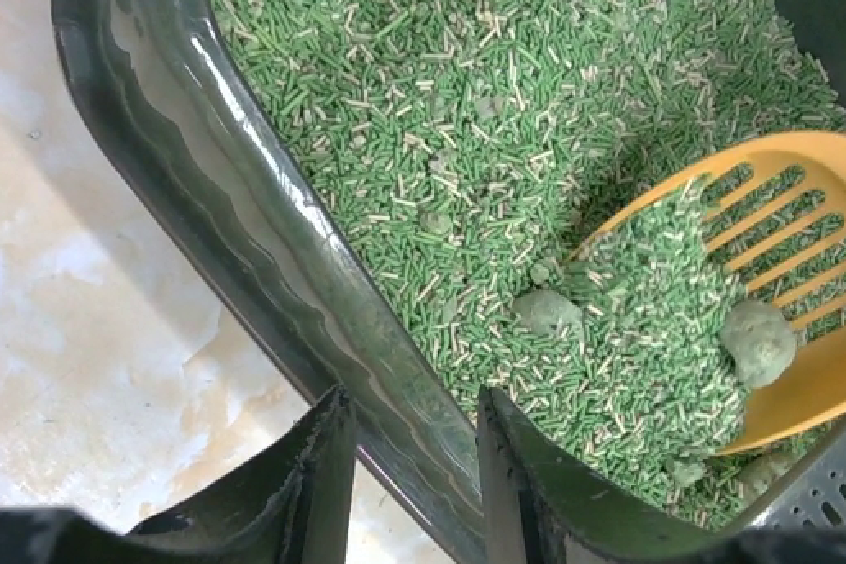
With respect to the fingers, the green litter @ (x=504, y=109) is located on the right.
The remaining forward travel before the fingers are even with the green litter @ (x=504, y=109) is 123 mm.
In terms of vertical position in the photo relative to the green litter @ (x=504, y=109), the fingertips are further down.
